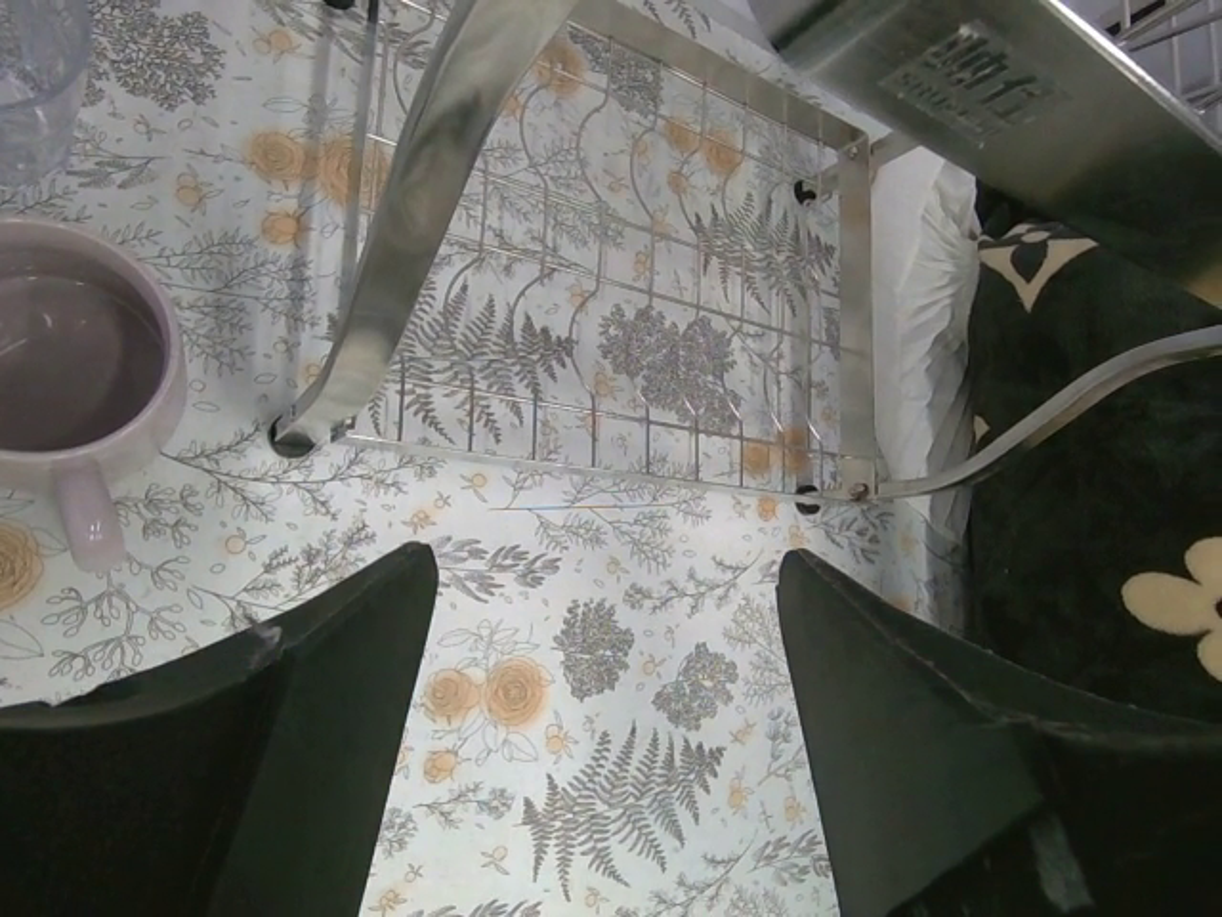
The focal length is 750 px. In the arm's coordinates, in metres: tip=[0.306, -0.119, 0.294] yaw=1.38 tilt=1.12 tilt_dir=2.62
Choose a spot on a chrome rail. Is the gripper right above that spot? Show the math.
Chrome rail: pixel (489, 42)
Spot straight below the gripper: (297, 570)
Error right in the image ~ -0.020 m, after correcting for the viewing angle (in raw pixels, the point is right of the landing spot)
Error up in the image ~ 0.115 m
Image right, in the arm's axes = (cos(yaw), sin(yaw)) = (cos(1.38), sin(1.38)) = (0.190, 0.982)
Image up, in the arm's axes = (-sin(yaw), cos(yaw)) = (-0.982, 0.190)
Move = error right * image right + error up * image up = -0.020 * (0.190, 0.982) + 0.115 * (-0.982, 0.190) = (-0.117, 0.002) m
Goal = tip + move = (0.306, -0.119) + (-0.117, 0.002) = (0.189, -0.117) m
Length of the move = sqrt((-0.117)**2 + 0.002**2) = 0.117 m
Lined up (within 0.02 m)? 0.117 >= 0.02, so no
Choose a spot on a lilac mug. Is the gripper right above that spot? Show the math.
Lilac mug: pixel (90, 342)
Spot straight below the gripper: (297, 570)
Error right in the image ~ -0.096 m
Error up in the image ~ 0.104 m
Image right, in the arm's axes = (cos(yaw), sin(yaw)) = (cos(1.38), sin(1.38)) = (0.190, 0.982)
Image up, in the arm's axes = (-sin(yaw), cos(yaw)) = (-0.982, 0.190)
Move = error right * image right + error up * image up = -0.096 * (0.190, 0.982) + 0.104 * (-0.982, 0.190) = (-0.120, -0.075) m
Goal = tip + move = (0.306, -0.119) + (-0.120, -0.075) = (0.186, -0.194) m
Length of the move = sqrt((-0.120)**2 + (-0.075)**2) = 0.142 m
Lined up (within 0.02 m)? 0.142 >= 0.02, so no
